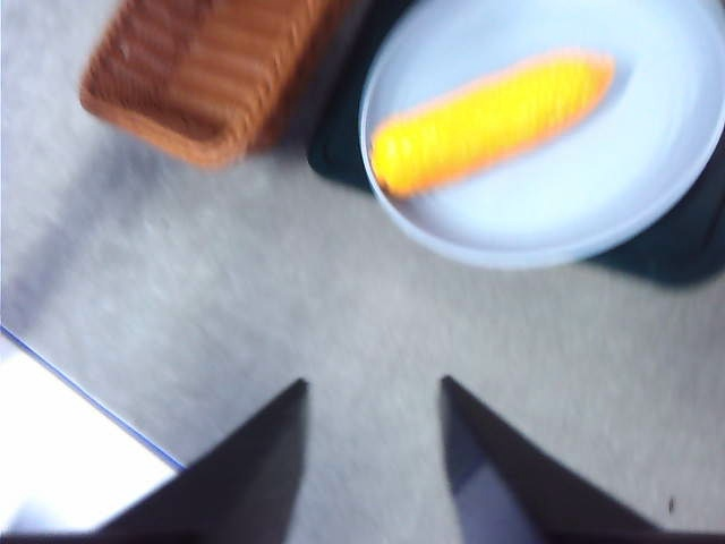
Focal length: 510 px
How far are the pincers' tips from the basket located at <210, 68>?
38.8cm in a straight line.

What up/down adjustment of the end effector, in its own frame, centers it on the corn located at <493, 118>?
Move the gripper 4.9cm up.

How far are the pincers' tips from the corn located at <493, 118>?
20.1cm in a straight line.

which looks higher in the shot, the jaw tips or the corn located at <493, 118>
The corn located at <493, 118> is higher in the shot.

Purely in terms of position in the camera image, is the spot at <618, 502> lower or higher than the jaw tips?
In the camera image, the spot at <618, 502> appears lower than the jaw tips.

